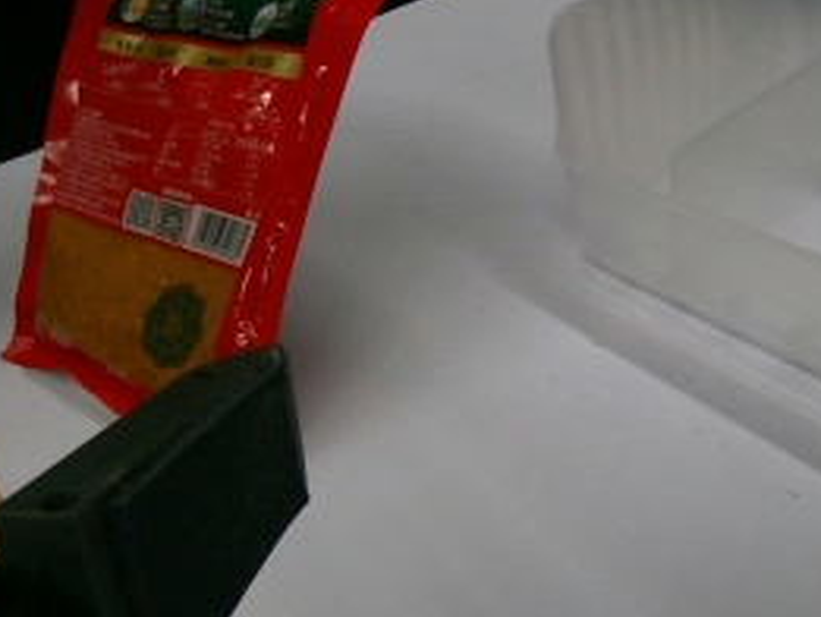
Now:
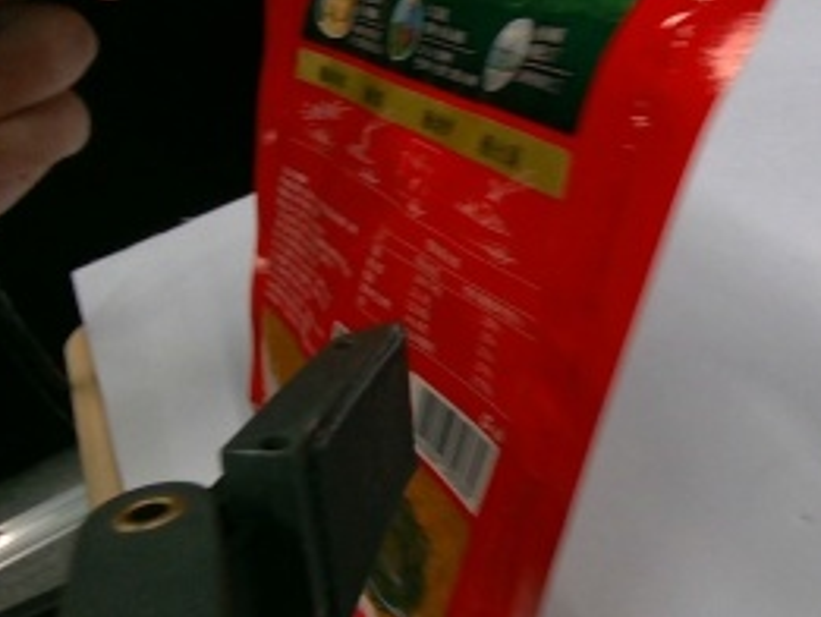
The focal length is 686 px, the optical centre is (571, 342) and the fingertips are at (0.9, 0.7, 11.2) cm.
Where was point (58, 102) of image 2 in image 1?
out of view
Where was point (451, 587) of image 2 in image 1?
[221, 320]
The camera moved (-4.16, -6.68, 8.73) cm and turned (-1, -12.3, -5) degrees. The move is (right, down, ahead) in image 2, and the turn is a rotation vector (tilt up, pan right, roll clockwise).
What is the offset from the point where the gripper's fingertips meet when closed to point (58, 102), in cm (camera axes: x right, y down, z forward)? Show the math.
In image 1: out of view, so can't triangulate
Depth ≈ 20.1 cm
Right of the camera ≈ -15.2 cm
Down from the camera ≈ -7.1 cm
Offset = (right, down, depth) − fingertips = (-15.2, -7.1, 20.1) − (0.9, 0.7, 11.2) = (-16.1, -7.8, 8.9) cm
Is that point where the fingertips would close? no
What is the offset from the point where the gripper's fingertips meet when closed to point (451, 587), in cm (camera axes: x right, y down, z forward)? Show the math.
In image 1: (221, 320)
Lens distortion: small
Corrected for the turn = (221, 320) rotated by (1, 12.3, 5) degrees = (394, 288)
Shift in y = 288 − 587 = -299 px
Pixels from centre = 288 − 342 = -54 px
Depth = (focal length × move down − pixels from centre × move ahead) ÷ shift = (686 × (-6.68) − (-54) × 8.73) ÷ (-299) = (-4582.48 − (-471.42)) ÷ (-299) = -4111.06 ÷ (-299) = 13.7 cm
Right of the camera = (x − centre x) × depth ÷ focal length = (451 − 571) × 13.7 ÷ 686 = -2.4 cm
Down from the camera = (y − centre y) × depth ÷ focal length = (587 − 342) × 13.7 ÷ 686 = 4.9 cm
Offset = (right, down, depth) − fingertips = (-2.4, 4.9, 13.7) − (0.9, 0.7, 11.2) = (-3.3, 4.2, 2.5) cm
Is that point where the fingertips would close? no
